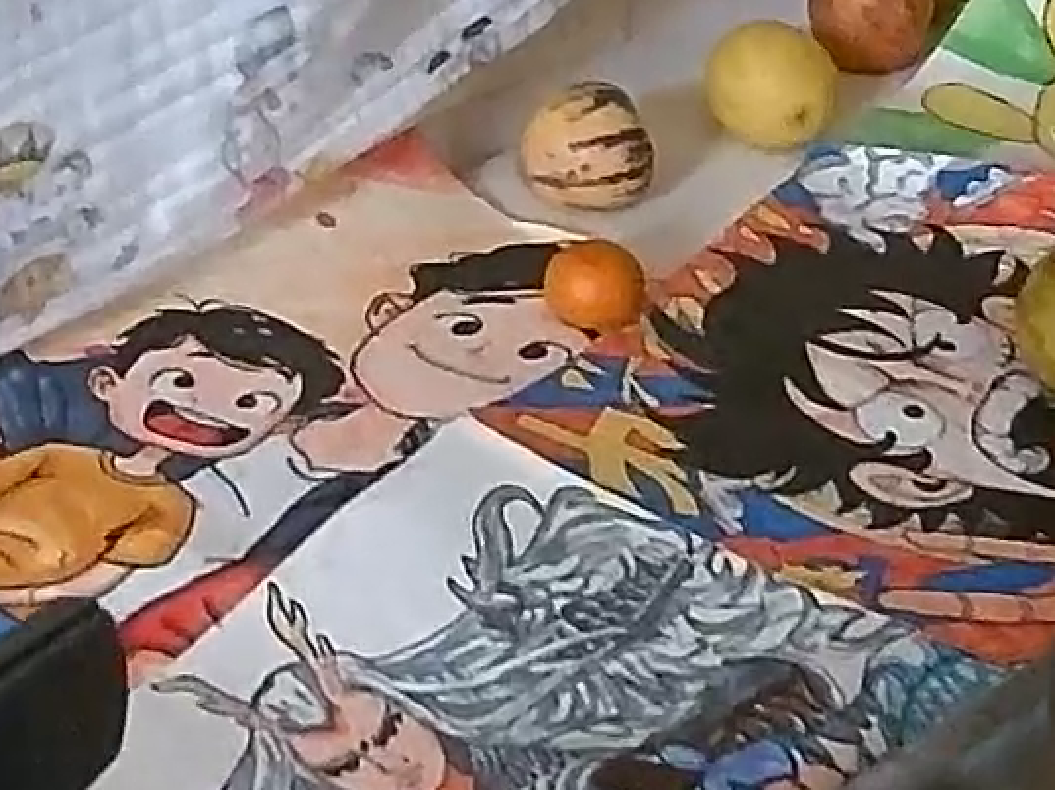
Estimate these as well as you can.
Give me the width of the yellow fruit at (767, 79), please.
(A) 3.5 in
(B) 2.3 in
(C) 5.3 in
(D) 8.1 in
(B) 2.3 in
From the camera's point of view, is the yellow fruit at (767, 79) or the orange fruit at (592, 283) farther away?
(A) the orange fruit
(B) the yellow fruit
(B) the yellow fruit
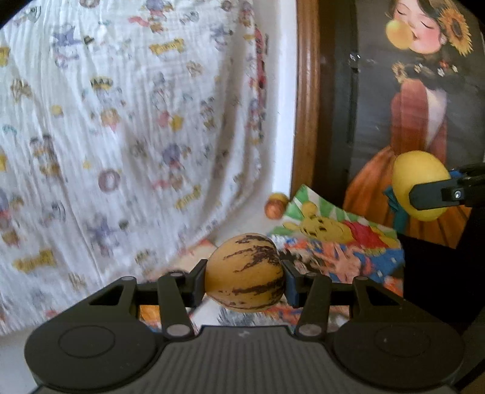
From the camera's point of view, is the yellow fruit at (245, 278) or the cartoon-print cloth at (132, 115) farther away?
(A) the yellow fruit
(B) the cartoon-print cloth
(B) the cartoon-print cloth
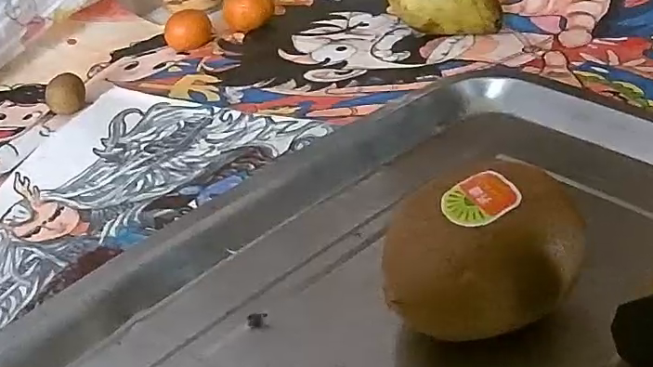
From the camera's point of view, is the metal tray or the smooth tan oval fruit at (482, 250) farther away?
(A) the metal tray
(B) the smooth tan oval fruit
(A) the metal tray
